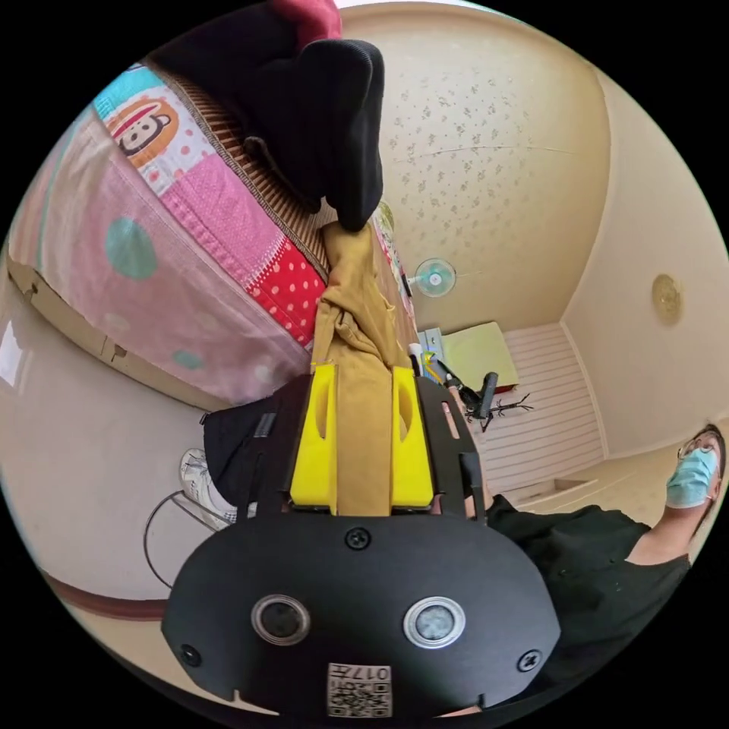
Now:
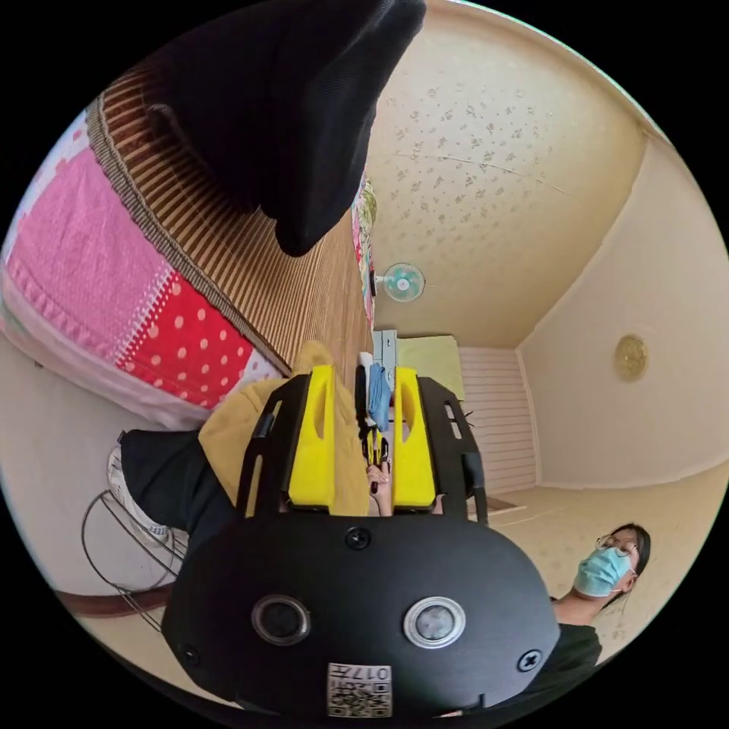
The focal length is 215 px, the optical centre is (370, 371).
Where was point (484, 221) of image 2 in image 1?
[494, 201]
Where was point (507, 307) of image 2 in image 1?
[540, 281]
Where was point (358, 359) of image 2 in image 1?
[409, 350]
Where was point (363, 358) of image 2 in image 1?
[413, 348]
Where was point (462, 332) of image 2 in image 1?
[503, 316]
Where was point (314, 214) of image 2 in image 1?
[365, 200]
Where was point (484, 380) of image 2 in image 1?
[535, 361]
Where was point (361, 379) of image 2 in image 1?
[415, 366]
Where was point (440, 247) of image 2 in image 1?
[461, 236]
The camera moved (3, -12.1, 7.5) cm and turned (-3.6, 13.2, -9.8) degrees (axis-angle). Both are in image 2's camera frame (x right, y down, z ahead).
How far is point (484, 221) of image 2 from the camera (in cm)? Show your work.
In image 1: (494, 201)
Lens distortion: too large to triangulate
Depth by eye ≈ 156.3 cm
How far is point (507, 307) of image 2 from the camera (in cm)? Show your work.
In image 1: (540, 281)
Lens distortion: too large to triangulate
Depth by eye ≈ 258.1 cm
